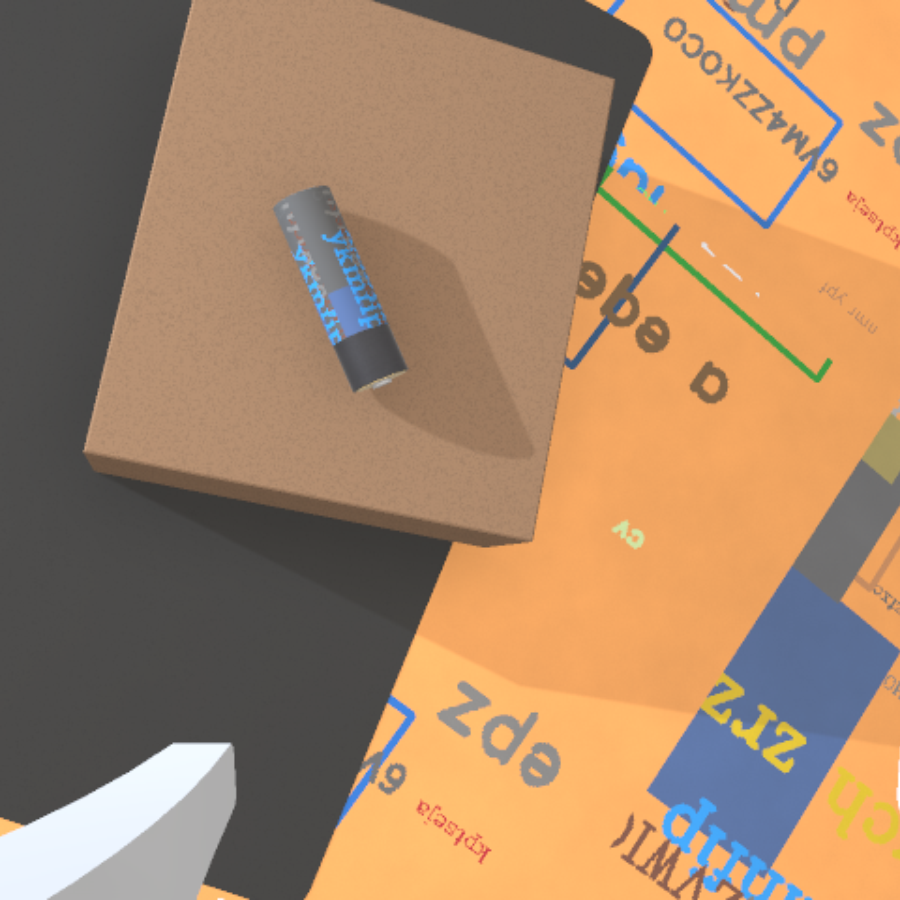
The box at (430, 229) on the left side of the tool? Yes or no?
Yes.
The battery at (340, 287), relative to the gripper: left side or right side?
Left.
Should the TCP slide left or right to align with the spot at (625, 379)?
Right.
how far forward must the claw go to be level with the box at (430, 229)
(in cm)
34.3 centimetres.
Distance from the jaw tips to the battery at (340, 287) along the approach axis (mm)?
304 millimetres.
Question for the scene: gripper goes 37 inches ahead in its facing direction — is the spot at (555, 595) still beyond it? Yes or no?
No.
